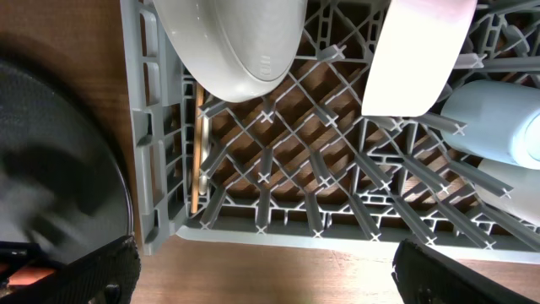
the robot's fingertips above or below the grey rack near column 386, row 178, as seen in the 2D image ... below
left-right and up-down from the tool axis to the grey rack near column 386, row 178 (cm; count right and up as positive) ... 10.5, -5.2
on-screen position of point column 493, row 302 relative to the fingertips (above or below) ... below
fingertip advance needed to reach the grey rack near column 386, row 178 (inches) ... 5.5
